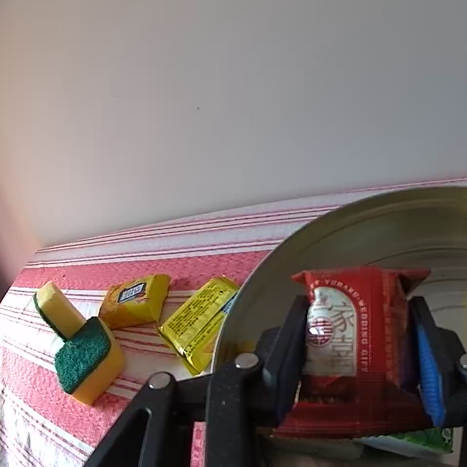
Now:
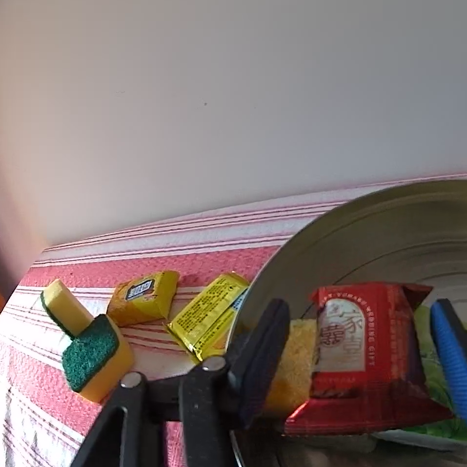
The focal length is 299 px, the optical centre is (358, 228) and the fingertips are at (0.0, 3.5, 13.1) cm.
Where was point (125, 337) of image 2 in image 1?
[117, 340]
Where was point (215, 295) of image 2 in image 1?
[206, 299]
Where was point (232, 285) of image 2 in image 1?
[222, 289]
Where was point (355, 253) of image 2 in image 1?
[345, 258]
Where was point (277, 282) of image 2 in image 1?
[267, 286]
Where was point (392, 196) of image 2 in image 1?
[383, 202]
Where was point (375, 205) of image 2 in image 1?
[366, 211]
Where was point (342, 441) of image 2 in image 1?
[327, 448]
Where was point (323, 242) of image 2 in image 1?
[315, 247]
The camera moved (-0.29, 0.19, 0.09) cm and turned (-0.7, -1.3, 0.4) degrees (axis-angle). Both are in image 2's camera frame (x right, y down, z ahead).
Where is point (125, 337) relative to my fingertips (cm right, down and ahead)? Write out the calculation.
Same point in image 1: (117, 340)
Lens distortion: too large to triangulate
Estimated depth: about 19.2 cm
Right of the camera: about -20.7 cm
Down from the camera: about 9.7 cm
Offset = (right, down, depth) - fingertips = (-20.7, 9.7, 19.2) - (0.0, 3.5, 13.1) = (-20.7, 6.2, 6.1) cm
If I closed now, would that point be between the fingertips? no
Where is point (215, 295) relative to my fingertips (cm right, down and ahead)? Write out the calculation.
Same point in image 1: (206, 299)
Lens distortion: too large to triangulate
Estimated depth: about 21.0 cm
Right of the camera: about -11.1 cm
Down from the camera: about 5.2 cm
Offset = (right, down, depth) - fingertips = (-11.1, 5.2, 21.0) - (0.0, 3.5, 13.1) = (-11.1, 1.7, 7.9) cm
If I closed now, would that point be between the fingertips? no
